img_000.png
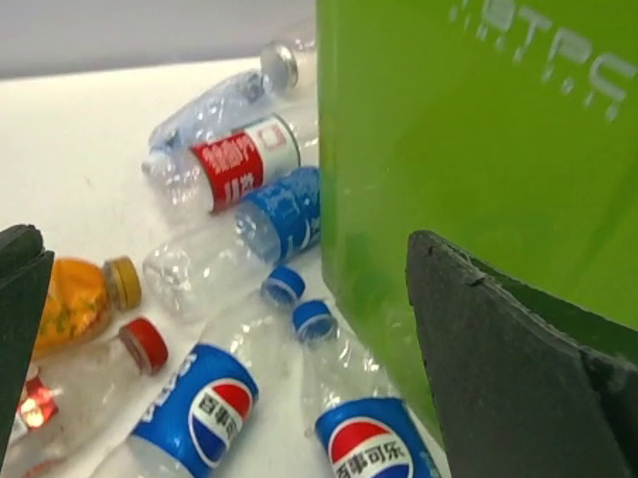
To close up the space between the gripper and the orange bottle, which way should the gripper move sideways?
left
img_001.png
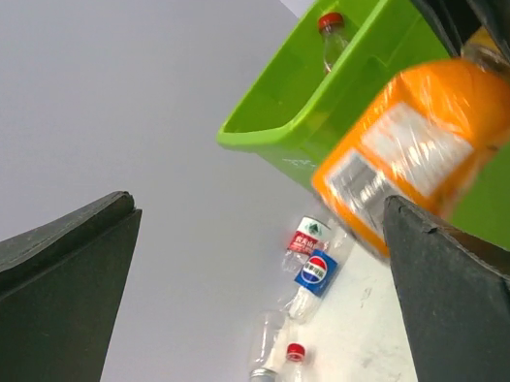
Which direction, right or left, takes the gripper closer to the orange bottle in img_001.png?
right
